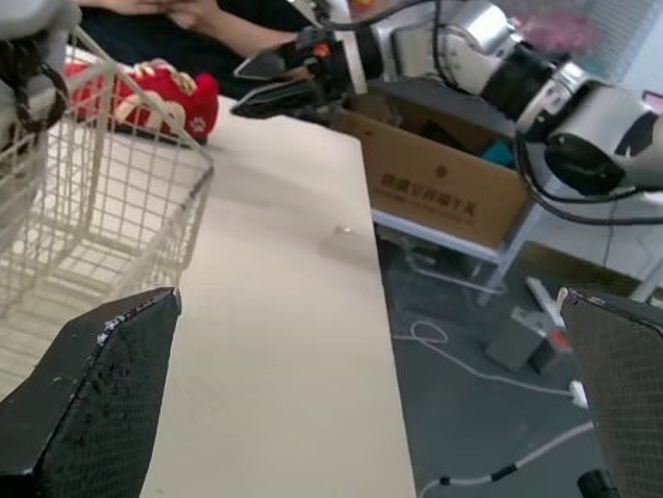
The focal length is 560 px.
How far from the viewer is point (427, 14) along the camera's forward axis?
0.467 m

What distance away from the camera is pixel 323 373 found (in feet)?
1.218

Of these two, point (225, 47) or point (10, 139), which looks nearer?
point (10, 139)

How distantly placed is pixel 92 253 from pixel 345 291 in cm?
19.6

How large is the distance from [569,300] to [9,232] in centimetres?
26.9

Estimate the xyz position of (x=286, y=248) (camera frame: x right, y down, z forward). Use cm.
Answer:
(-3.9, -0.1, 47.6)

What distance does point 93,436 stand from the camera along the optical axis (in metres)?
0.065

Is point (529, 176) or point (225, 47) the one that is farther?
point (225, 47)

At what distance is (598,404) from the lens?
0.091m

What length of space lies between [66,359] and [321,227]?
46.1 centimetres

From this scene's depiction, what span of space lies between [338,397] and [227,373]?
74 mm

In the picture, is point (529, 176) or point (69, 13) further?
point (529, 176)

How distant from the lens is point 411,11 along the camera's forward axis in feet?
1.562

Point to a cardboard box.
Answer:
[442,193]

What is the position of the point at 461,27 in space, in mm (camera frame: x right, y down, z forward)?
(104, -179, 450)

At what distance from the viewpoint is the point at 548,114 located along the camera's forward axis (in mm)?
449

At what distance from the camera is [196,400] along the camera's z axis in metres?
0.316

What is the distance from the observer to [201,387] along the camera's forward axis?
324 mm
